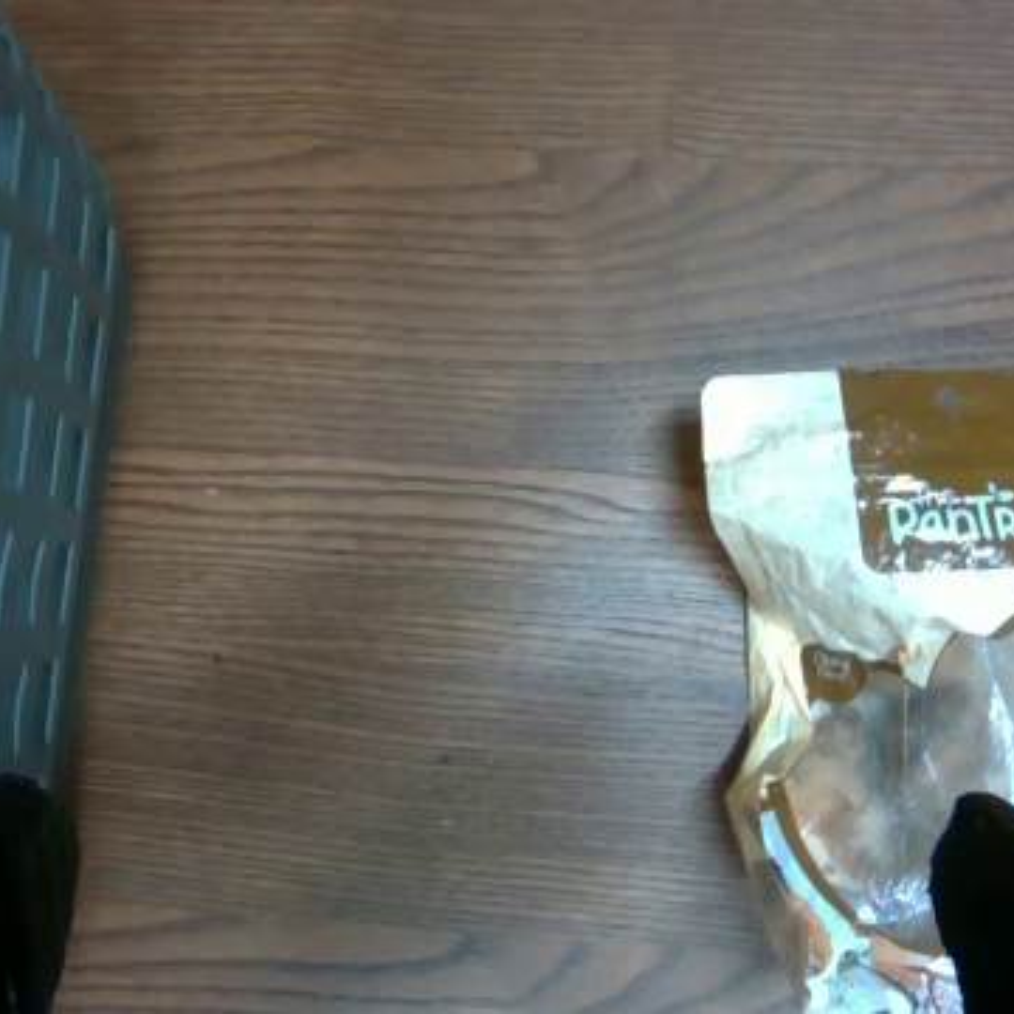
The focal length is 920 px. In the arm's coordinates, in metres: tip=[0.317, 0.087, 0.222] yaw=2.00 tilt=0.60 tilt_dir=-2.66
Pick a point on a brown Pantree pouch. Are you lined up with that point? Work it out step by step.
Brown Pantree pouch: pixel (928, 494)
Going straight down, the gripper lands at: (513, 700)
Gap right in the image: about 0.124 m
Gap up in the image: about 0.065 m
Image right, in the arm's axes = (cos(yaw), sin(yaw)) = (cos(2.00), sin(2.00)) = (-0.416, 0.909)
Image up, in the arm's axes = (-sin(yaw), cos(yaw)) = (-0.909, -0.416)
Move = gap right * image right + gap up * image up = 0.124 * (-0.416, 0.909) + 0.065 * (-0.909, -0.416) = (-0.111, 0.086) m
Target = tip + move = (0.317, 0.087) + (-0.111, 0.086) = (0.206, 0.173) m
Length of the move = sqrt((-0.111)^2 + 0.086^2) = 0.140 m
Lined up (within 0.02 m)? 0.140 >= 0.02, so no
